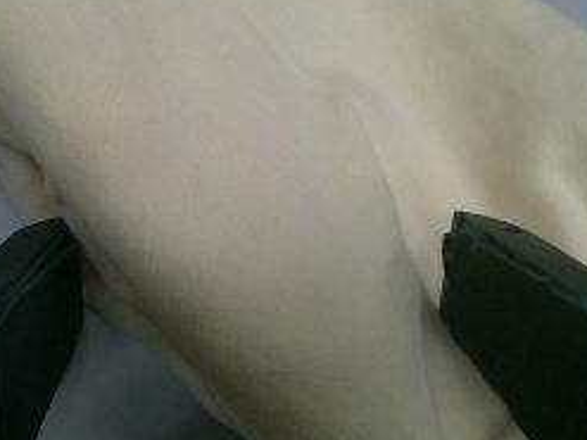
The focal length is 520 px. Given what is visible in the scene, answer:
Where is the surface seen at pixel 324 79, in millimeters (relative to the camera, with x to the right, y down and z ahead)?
(5, -26, 98)

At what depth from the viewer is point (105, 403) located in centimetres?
9.6

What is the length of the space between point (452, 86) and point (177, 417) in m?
0.090

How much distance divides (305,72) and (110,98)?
0.042m

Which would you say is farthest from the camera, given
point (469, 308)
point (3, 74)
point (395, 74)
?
point (395, 74)

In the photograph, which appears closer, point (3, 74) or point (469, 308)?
point (3, 74)

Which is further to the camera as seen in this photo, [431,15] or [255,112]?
[431,15]

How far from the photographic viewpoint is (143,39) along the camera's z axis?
0.070 metres

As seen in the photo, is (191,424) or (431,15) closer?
(191,424)

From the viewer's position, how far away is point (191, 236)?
0.061m

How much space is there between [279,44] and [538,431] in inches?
2.87

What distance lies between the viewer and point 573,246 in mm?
101

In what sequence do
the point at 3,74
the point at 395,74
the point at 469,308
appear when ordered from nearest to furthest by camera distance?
the point at 3,74 → the point at 469,308 → the point at 395,74

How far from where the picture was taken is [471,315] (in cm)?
9.1

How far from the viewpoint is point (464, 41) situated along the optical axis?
120 millimetres

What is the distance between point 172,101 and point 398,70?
63 mm

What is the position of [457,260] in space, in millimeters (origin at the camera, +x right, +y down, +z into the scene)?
(27, 7, 93)

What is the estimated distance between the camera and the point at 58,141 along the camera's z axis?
0.058 metres

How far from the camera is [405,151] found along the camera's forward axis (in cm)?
10.7

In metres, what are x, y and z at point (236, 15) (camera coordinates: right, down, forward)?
(-0.010, -0.034, 0.085)

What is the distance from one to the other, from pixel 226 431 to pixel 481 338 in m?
0.053

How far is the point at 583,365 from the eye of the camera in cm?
7.2

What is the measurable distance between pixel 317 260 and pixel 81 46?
42 mm
